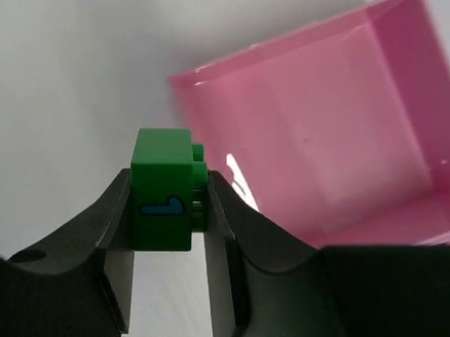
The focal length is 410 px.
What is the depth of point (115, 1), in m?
0.323
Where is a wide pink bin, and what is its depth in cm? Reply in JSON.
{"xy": [335, 122], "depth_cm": 31.1}
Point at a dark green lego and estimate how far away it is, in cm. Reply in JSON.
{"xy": [167, 166], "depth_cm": 12.1}
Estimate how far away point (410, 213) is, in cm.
28.5
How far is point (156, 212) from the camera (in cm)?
12.3
